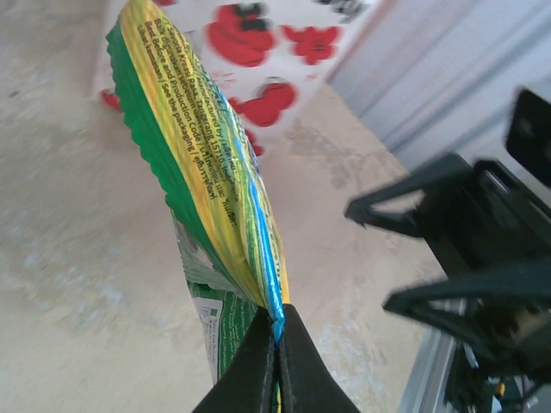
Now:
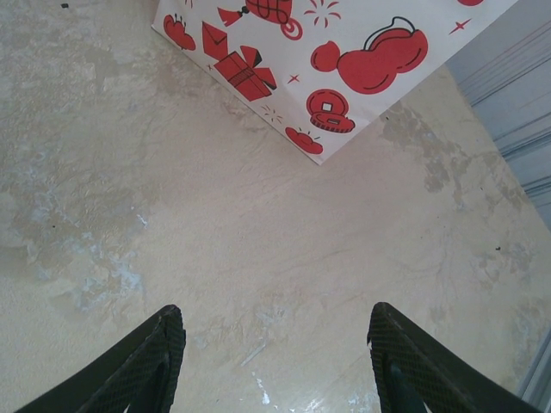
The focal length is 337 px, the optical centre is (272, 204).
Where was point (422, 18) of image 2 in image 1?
[287, 74]
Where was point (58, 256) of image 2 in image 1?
[53, 290]
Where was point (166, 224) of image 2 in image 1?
[134, 250]
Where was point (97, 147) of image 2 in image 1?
[66, 201]
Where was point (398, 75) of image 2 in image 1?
[284, 111]
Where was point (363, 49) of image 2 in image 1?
[256, 98]
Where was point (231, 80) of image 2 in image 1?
hidden
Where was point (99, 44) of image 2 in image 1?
[49, 120]
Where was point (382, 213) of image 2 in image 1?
[302, 212]
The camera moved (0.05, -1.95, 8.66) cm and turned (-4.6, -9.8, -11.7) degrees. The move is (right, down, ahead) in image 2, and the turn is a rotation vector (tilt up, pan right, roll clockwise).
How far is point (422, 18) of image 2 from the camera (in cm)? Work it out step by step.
Same point in image 1: (287, 74)
Lens distortion: small
With the camera's turn undone = (287, 74) rotated by (4.6, 9.8, 11.7) degrees = (378, 50)
Shift in x = 378 - 422 = -44 px
Pixels from centre = 378 - 272 = 106 px
Depth = (focal length * move right - pixels from centre * move ahead) / shift = (337 * 0.05 - 106 * 8.66) / (-44) = (16.85 - 917.96) / (-44) = -901.11 / (-44) = 20.5 cm
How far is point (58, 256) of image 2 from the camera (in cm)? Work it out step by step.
Same point in image 1: (53, 290)
Lens distortion: small
With the camera's turn undone = (53, 290) rotated by (4.6, 9.8, 11.7) degrees = (120, 220)
Shift in x = 120 - 58 = 62 px
Pixels from centre = 120 - 272 = -152 px
Depth = (focal length * move right - pixels from centre * move ahead) / shift = (337 * 0.05 - (-152) * 8.66) / 62 = (16.85 - (-1316.32)) / 62 = 1333.17 / 62 = 21.5 cm
